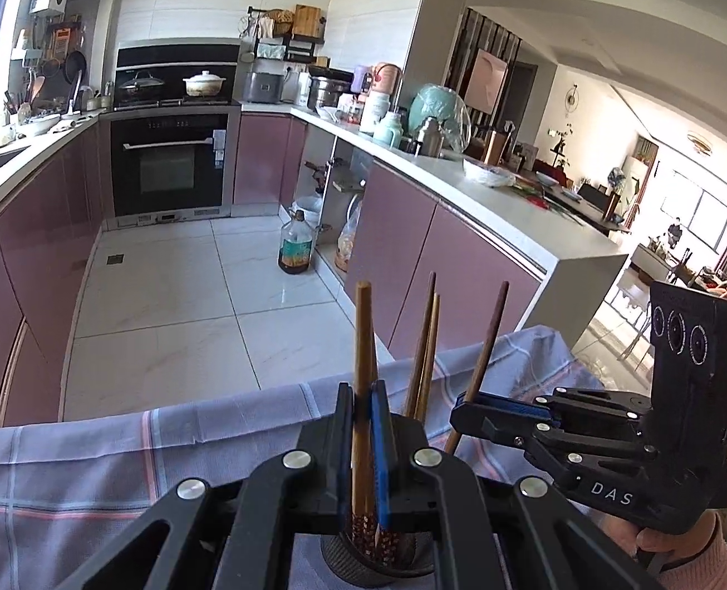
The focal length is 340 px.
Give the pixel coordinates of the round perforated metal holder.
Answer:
(378, 561)

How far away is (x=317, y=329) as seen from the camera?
60.50 inches

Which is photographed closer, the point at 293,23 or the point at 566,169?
the point at 293,23

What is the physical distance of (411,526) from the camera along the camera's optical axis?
0.066 metres

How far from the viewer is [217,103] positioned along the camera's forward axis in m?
1.739

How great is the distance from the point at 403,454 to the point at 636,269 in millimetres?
5131

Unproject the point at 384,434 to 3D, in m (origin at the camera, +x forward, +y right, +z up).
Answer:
(0.092, 0.006, -0.040)

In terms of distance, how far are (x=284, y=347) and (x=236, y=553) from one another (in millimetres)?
1398

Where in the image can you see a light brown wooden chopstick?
(362, 334)

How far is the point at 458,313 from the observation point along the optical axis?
0.975 meters

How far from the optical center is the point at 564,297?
80.1cm

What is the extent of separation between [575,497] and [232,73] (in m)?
2.656

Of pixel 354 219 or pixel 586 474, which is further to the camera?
pixel 354 219

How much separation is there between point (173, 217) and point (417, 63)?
5.816 feet

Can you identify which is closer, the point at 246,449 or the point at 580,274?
the point at 246,449

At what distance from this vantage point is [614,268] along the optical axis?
95.2 centimetres

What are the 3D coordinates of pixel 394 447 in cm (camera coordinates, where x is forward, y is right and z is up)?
(8.8, 0.9, -4.2)

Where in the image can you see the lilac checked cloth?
(78, 478)

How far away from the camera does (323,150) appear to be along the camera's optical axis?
1749 mm

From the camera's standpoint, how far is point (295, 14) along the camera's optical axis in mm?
1893
